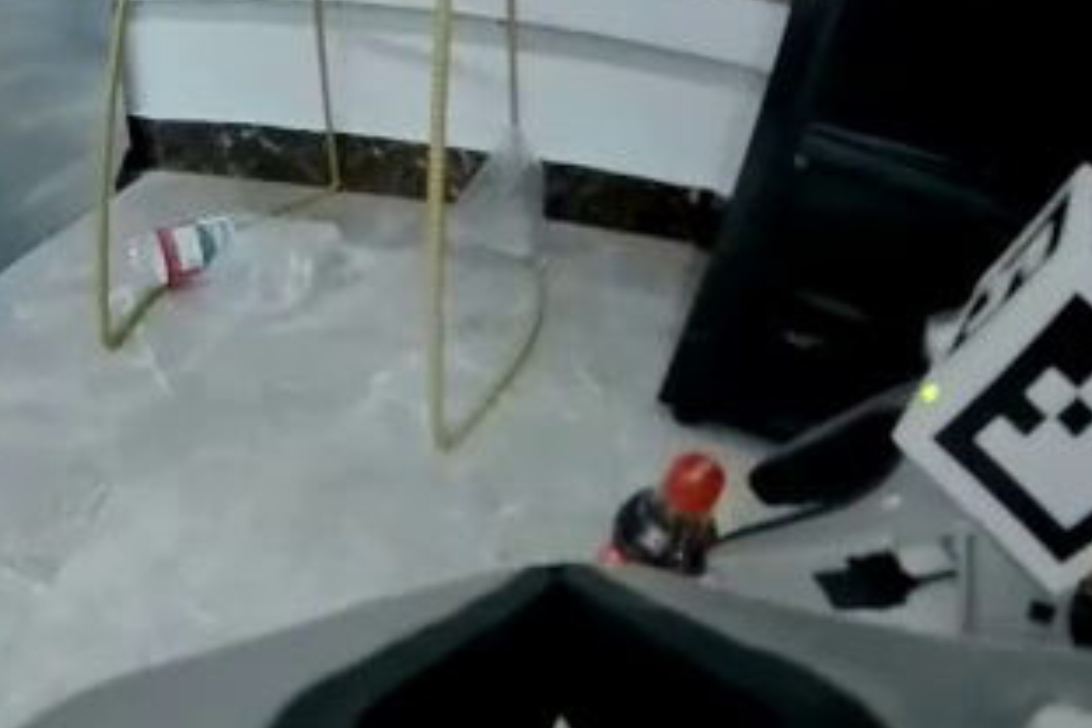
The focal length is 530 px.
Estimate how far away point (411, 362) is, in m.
0.540
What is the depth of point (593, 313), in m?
0.669
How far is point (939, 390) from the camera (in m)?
0.124
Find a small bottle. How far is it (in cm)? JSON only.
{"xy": [666, 530], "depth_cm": 26.7}
